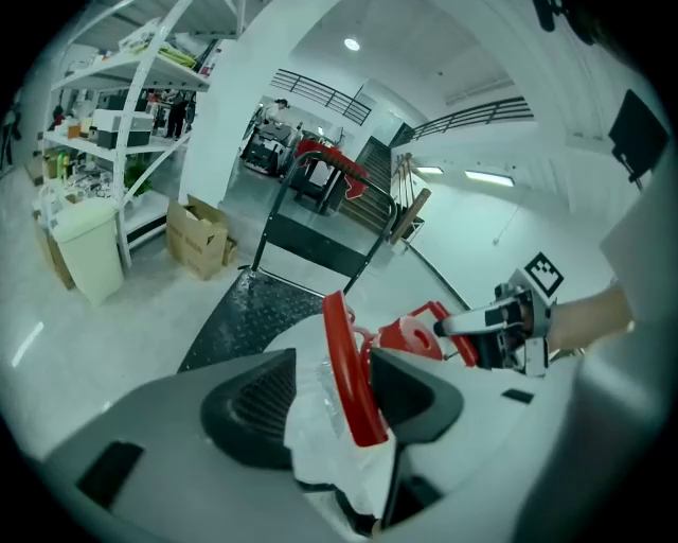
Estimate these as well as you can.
further back: point (301, 286) or point (430, 249) = point (430, 249)
further back: point (476, 272) or point (371, 294) = point (476, 272)
further back: point (273, 155) or point (372, 214) = point (372, 214)
point (331, 187) z distance from camera = 2.21m
